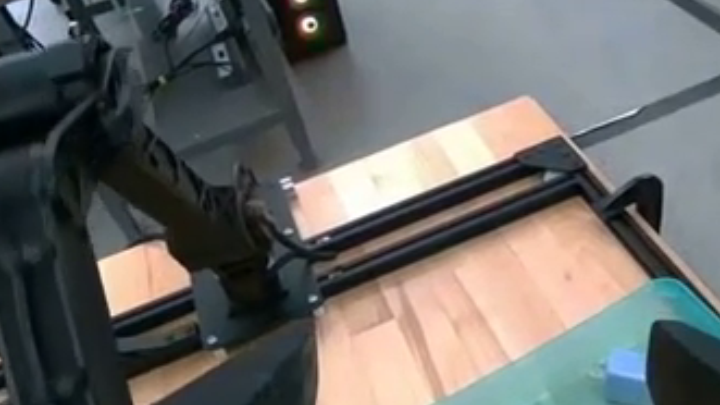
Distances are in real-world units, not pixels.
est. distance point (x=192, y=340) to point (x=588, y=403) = 0.39 m.
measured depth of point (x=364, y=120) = 2.34 m.
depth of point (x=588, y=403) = 0.58 m.
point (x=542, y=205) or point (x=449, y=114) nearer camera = Point (x=542, y=205).
